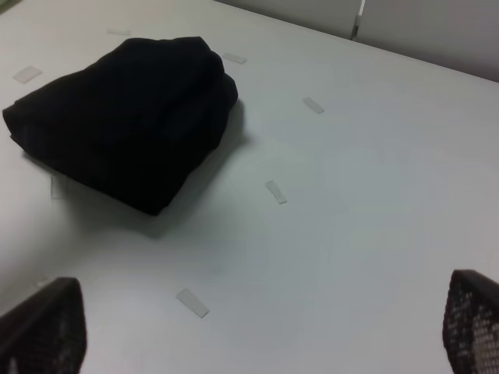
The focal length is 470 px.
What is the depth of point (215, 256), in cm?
41.9
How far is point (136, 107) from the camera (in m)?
0.41
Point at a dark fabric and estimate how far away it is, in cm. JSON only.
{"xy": [125, 125], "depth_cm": 40.9}
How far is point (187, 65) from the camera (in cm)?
45.3
